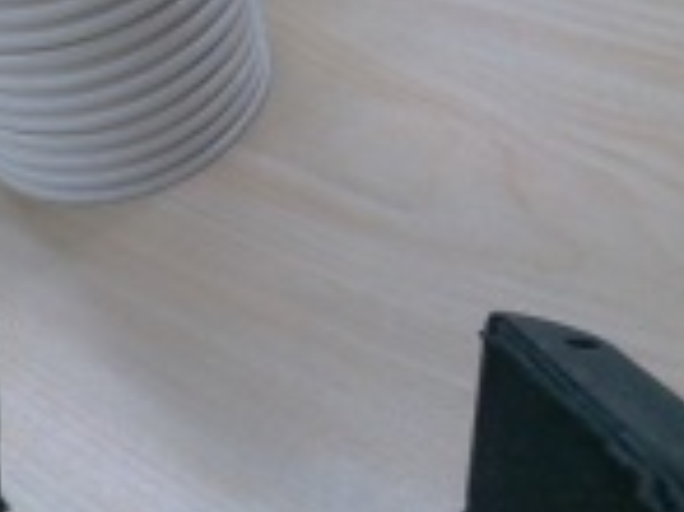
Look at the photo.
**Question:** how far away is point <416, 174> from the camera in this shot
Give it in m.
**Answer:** 0.211 metres

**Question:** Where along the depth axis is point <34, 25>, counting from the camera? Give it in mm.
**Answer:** 179 millimetres

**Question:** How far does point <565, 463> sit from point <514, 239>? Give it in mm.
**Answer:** 112 millimetres

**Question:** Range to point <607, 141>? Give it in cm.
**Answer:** 21.1 centimetres

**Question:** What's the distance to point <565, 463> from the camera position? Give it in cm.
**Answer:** 8.8 centimetres

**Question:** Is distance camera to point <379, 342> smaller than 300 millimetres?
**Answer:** yep

